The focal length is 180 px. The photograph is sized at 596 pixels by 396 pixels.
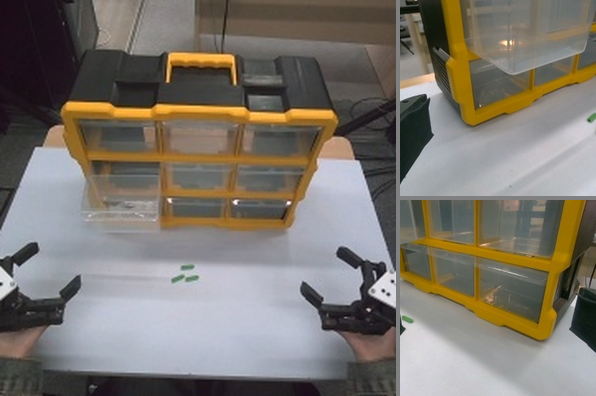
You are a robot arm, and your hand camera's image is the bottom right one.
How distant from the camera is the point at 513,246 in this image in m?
0.243

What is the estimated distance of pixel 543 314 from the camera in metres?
0.247

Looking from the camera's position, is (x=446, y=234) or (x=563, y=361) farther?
(x=446, y=234)

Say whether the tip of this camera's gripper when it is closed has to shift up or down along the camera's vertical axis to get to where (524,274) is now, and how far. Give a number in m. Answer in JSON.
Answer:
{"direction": "up", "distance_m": 0.037}

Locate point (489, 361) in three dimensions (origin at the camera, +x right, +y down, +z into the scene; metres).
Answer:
(-0.012, 0.082, 0.231)

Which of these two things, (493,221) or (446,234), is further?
(446,234)

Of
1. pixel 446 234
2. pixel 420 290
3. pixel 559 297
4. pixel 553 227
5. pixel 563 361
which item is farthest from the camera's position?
pixel 420 290

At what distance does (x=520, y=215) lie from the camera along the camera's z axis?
223 mm

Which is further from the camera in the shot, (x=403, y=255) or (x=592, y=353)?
(x=403, y=255)

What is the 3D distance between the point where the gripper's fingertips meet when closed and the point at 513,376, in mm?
136

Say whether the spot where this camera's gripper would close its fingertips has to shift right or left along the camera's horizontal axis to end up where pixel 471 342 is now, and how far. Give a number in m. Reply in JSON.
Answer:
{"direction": "left", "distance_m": 0.033}

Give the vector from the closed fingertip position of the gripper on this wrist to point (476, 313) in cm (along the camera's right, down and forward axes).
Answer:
(-3.2, 2.1, 20.3)

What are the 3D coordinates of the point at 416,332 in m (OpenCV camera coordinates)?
(-0.130, 0.056, 0.269)

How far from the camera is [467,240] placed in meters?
0.279

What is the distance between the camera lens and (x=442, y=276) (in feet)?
1.165

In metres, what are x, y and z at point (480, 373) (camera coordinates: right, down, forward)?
(-0.022, 0.091, 0.213)

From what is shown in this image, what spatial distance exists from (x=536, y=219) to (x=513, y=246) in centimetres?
4.4

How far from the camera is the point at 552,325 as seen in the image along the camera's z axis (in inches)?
9.84

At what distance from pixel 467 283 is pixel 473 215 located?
4.64 inches

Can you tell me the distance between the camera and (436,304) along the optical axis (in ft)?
1.145

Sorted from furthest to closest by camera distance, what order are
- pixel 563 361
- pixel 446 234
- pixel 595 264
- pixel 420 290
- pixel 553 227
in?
pixel 595 264, pixel 420 290, pixel 446 234, pixel 563 361, pixel 553 227

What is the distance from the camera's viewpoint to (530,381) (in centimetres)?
21.0

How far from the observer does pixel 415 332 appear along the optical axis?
26.9cm

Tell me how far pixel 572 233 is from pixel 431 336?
0.231m

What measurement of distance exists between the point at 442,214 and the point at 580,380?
1.020ft

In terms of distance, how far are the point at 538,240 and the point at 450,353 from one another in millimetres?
185

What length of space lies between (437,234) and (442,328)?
17.3 centimetres
